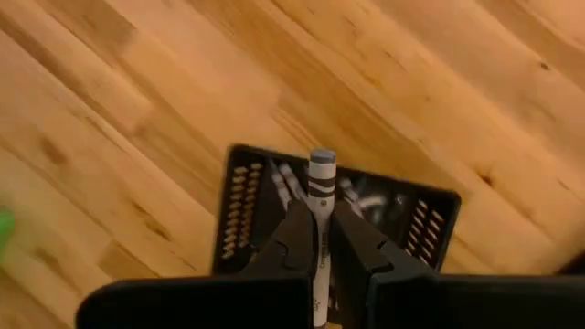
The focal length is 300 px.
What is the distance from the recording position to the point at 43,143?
293mm

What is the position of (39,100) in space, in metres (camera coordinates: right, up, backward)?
(-0.252, 0.063, -0.285)

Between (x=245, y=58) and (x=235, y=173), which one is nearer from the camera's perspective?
(x=235, y=173)

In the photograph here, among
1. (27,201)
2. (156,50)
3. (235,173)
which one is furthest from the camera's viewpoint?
(27,201)

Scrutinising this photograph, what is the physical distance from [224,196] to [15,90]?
256 mm

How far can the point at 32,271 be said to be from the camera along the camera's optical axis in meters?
0.322

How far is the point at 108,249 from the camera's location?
0.301m

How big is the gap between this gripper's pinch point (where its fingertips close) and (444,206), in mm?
120

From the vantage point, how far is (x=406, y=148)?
23.7cm

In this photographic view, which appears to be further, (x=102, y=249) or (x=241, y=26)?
(x=102, y=249)

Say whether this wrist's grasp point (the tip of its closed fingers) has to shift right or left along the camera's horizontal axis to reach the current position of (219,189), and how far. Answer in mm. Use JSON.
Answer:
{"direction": "left", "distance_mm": 82}

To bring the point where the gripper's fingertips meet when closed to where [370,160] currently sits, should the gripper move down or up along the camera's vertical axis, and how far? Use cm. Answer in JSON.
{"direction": "up", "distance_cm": 2.2}

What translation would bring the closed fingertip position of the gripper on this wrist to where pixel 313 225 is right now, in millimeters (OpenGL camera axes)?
(-6, 1, 25)

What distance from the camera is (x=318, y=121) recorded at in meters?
0.245

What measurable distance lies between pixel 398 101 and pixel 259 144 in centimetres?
12.0

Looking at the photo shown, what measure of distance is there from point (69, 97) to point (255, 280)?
33.6 centimetres

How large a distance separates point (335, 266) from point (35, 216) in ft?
1.202

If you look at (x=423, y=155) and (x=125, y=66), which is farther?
(x=125, y=66)

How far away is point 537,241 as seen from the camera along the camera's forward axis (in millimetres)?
231

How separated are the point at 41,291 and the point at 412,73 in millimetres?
439

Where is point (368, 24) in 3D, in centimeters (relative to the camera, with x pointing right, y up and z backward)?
(5.4, 10.8, -22.6)

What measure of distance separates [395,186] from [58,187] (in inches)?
12.96

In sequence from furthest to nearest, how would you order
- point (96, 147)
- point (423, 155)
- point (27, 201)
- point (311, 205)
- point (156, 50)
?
point (27, 201) > point (96, 147) > point (156, 50) > point (423, 155) > point (311, 205)

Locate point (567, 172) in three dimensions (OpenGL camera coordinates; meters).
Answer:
(0.201, -0.006, -0.219)

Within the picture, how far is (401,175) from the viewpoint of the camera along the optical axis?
24.1 cm

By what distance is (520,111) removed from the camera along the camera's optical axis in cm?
21.8

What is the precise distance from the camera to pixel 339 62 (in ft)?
0.769
